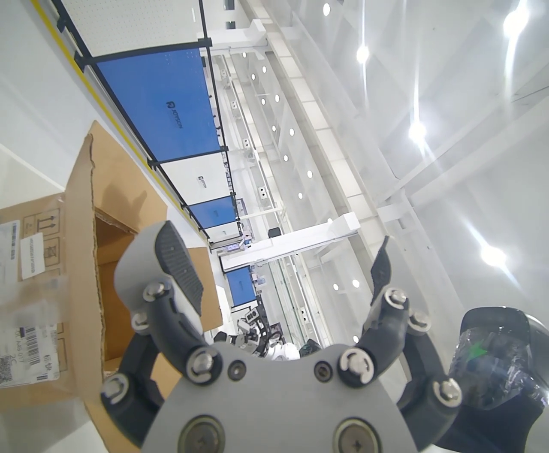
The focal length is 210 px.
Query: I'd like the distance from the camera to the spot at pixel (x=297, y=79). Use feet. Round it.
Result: ~21 ft
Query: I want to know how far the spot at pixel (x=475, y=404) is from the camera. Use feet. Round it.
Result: ~1 ft
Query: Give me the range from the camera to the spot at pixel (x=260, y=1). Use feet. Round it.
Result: ~23 ft
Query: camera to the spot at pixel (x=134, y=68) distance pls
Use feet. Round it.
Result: ~6 ft
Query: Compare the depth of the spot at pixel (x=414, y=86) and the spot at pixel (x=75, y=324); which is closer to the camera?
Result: The spot at pixel (x=75, y=324)
